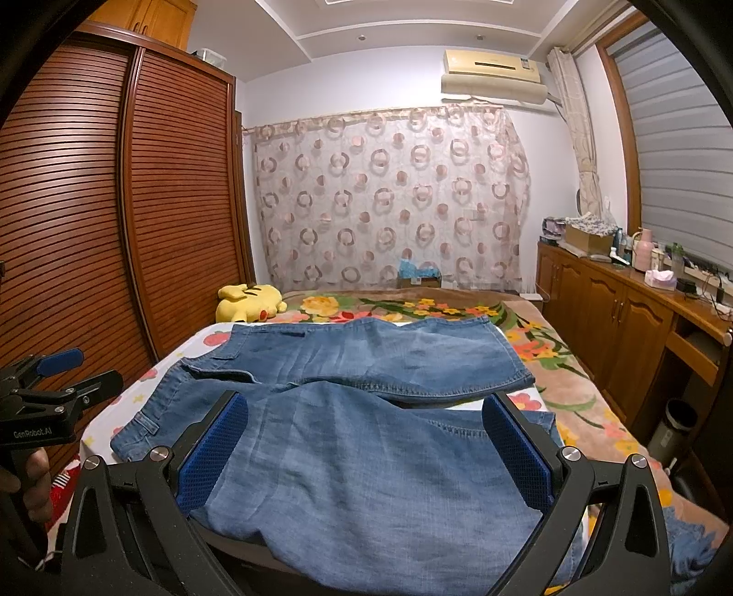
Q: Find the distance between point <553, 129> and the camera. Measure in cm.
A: 148.0 centimetres, roughly.
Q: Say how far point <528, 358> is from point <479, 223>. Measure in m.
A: It's about 1.416 metres.
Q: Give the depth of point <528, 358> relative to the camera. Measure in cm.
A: It's roughly 77.8 centimetres from the lens.
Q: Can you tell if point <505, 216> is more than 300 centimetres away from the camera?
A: nope
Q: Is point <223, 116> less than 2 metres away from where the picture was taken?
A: yep
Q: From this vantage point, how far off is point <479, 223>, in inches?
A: I'd say 74.3 inches.
